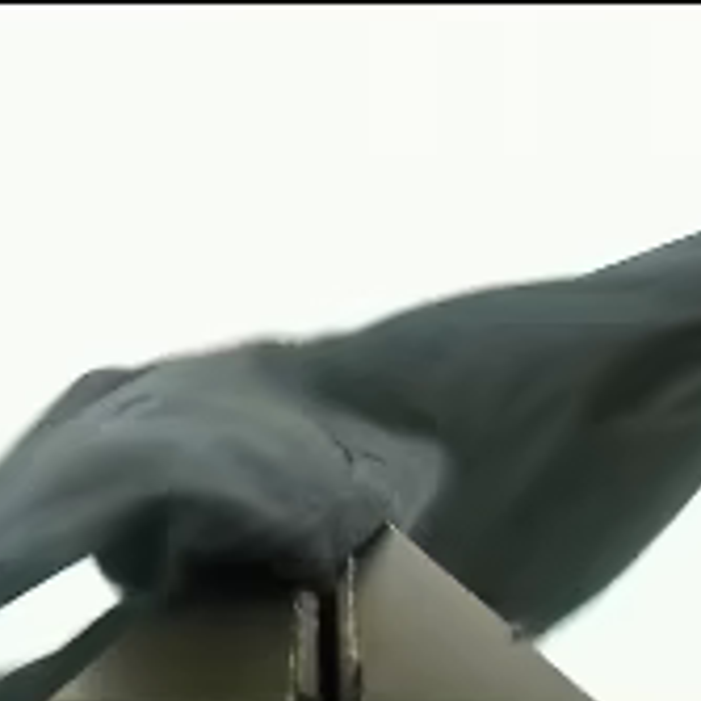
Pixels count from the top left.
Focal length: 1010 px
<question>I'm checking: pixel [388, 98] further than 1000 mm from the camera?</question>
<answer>Nope.</answer>
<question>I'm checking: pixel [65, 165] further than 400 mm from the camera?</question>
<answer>Yep.</answer>
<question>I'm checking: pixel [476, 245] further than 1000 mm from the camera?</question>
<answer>Nope.</answer>
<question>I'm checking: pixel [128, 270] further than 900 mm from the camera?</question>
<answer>Nope.</answer>
